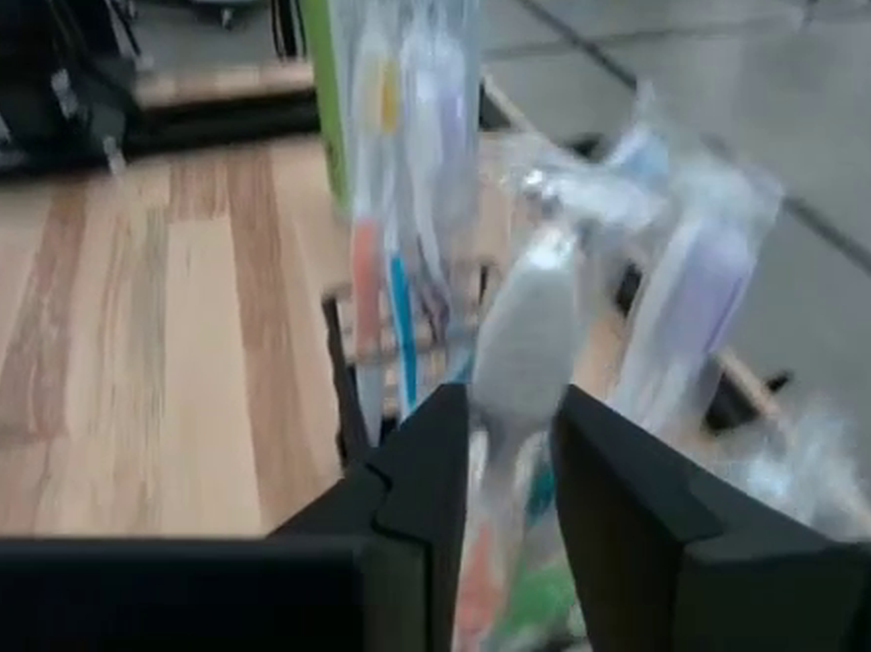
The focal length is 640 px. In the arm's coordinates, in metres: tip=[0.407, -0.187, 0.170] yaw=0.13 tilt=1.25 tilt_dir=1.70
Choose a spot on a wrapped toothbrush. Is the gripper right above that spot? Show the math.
Wrapped toothbrush: at (525, 345)
Going straight down, the gripper lands at: (509, 406)
Offset right in the picture ≈ 0.001 m
Offset up in the picture ≈ -0.002 m
Picture right, in the arm's axes = (cos(yaw), sin(yaw)) = (cos(0.13), sin(0.13)) = (0.992, 0.130)
Picture up, in the arm's axes = (-sin(yaw), cos(yaw)) = (-0.130, 0.992)
Move = offset right × picture right + offset up × picture up = 0.001 × (0.992, 0.130) + (-0.002) × (-0.130, 0.992) = (0.001, -0.002) m
New position = tip + move = (0.407, -0.187) + (0.001, -0.002) = (0.408, -0.189) m
Length of the move = √(0.001² + (-0.002)²) = 0.002 m
Lined up (within 0.02 m)? 0.002 < 0.02, so yes
